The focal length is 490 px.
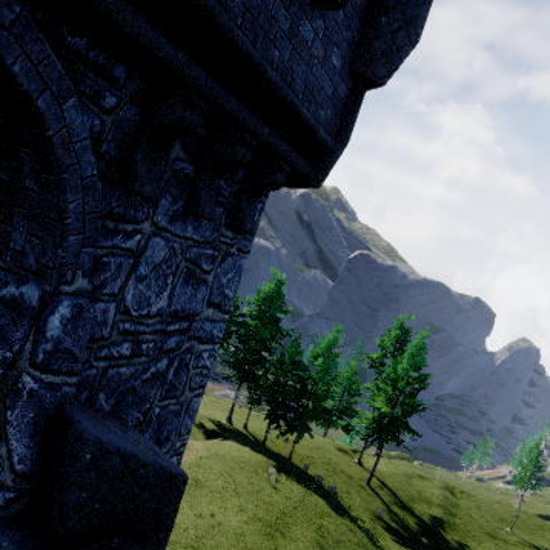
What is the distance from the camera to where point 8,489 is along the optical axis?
11.0ft

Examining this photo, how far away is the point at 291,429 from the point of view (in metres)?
36.3

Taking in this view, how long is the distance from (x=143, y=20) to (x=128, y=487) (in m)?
3.26

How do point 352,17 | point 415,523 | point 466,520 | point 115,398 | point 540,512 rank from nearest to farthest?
point 115,398 → point 352,17 → point 415,523 → point 466,520 → point 540,512

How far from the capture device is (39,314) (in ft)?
10.9

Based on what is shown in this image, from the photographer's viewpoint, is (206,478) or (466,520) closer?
(206,478)

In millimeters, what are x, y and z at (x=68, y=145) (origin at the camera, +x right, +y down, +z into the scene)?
(-1335, -832, 2960)

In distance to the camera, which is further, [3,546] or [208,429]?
[208,429]

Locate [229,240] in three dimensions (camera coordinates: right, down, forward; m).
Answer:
(-0.57, -0.40, 5.68)

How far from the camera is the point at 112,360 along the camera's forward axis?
14.1 feet

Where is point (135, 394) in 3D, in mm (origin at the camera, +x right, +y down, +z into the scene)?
(-1446, 1221, 4852)

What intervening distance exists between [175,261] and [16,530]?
2.62 metres

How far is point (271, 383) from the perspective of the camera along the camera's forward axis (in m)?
36.8

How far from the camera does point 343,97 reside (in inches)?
241

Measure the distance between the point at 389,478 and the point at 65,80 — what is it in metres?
46.8

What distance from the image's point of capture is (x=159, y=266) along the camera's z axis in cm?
451

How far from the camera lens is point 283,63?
4432 mm

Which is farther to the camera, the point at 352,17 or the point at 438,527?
the point at 438,527

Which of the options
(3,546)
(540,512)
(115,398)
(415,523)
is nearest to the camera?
(3,546)

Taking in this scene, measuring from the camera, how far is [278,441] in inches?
1699

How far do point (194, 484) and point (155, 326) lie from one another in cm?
2478

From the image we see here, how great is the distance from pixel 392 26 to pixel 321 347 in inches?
1260

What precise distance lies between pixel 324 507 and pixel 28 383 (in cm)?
2947
